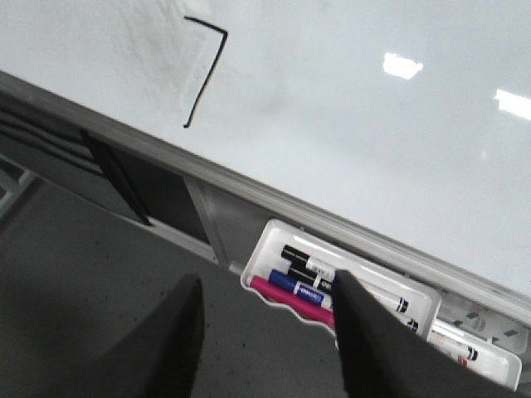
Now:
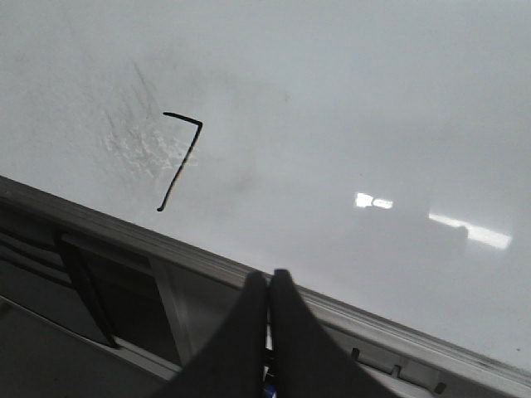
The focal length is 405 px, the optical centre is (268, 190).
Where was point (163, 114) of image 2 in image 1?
[184, 18]
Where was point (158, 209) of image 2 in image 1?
[185, 125]
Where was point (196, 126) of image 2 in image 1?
[221, 35]
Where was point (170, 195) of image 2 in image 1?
[196, 111]
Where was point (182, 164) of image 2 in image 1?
[208, 78]
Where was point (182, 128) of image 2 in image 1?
[205, 36]
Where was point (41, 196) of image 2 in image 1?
[63, 103]
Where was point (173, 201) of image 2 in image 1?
[199, 118]
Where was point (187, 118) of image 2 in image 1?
[210, 25]
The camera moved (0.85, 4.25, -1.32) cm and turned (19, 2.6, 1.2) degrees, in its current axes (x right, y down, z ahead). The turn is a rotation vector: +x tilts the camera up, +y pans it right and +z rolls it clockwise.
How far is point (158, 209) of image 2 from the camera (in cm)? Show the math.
In image 1: (185, 125)
Lens distortion: small
Corrected for the turn = (185, 125) rotated by (-19, -2.6, -1.2) degrees = (165, 263)
Disparity in y = 263 - 209 = 54 px
Pixels from centre = 263 - 190 = 73 px
Depth = (focal length * move down - pixels from centre * move ahead) / disparity = (405 * 4.25 - 73 * (-1.32)) / 54 = (1721.25 - (-96.36)) / 54 = 1817.61 / 54 = 33.7 cm
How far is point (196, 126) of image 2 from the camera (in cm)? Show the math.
In image 1: (221, 35)
Lens distortion: small
Corrected for the turn = (221, 35) rotated by (-19, -2.6, -1.2) degrees = (204, 177)
Disparity in y = 177 - 126 = 51 px
Pixels from centre = 177 - 190 = -13 px
Depth = (focal length * move down - pixels from centre * move ahead) / disparity = (405 * 4.25 - (-13) * (-1.32)) / 51 = (1721.25 - 17.16) / 51 = 1704.09 / 51 = 33.4 cm
